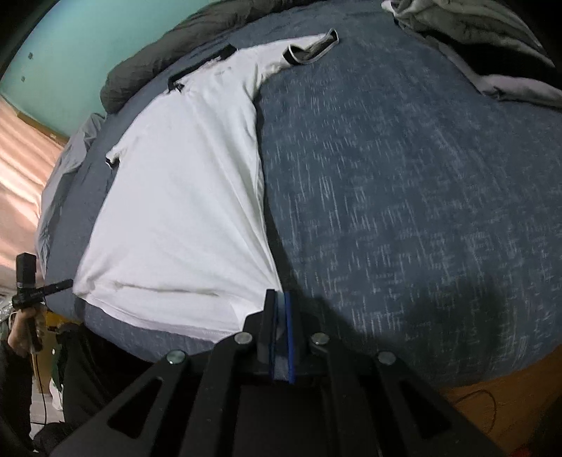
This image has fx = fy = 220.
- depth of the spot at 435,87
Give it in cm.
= 16.8
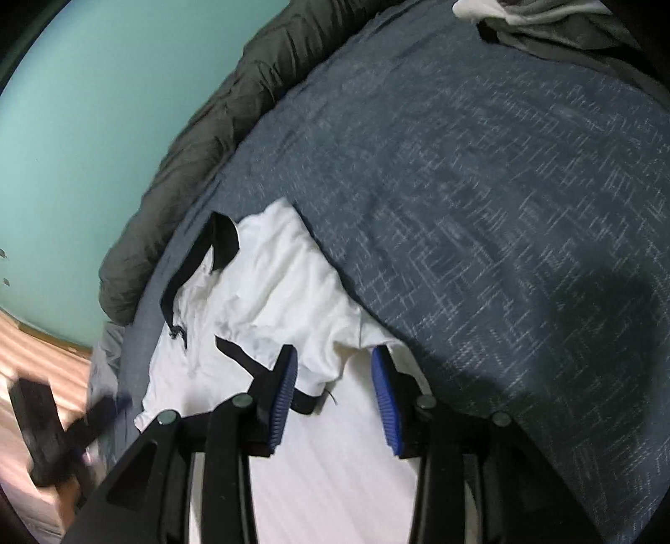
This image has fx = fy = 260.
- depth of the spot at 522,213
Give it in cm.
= 12.0
